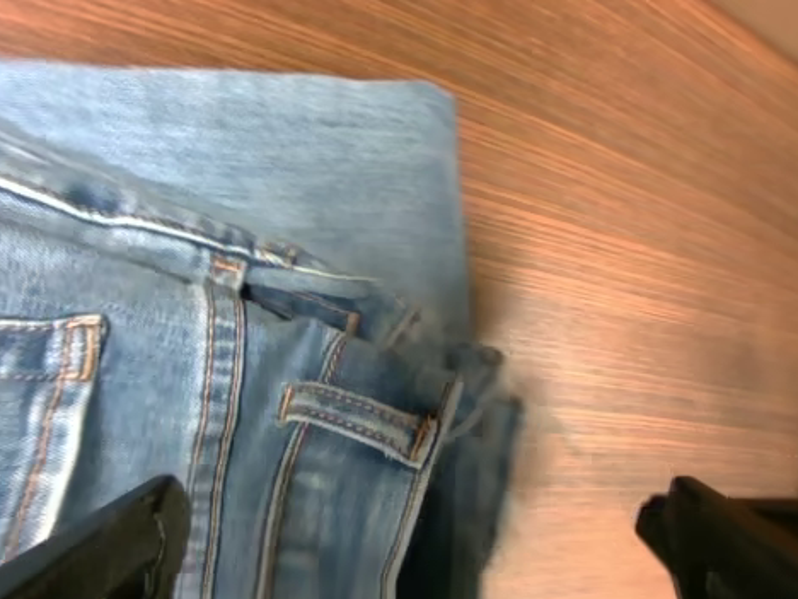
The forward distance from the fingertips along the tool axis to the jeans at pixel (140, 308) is nine centimetres.
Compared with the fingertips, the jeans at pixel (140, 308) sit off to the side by ten centimetres to the left.
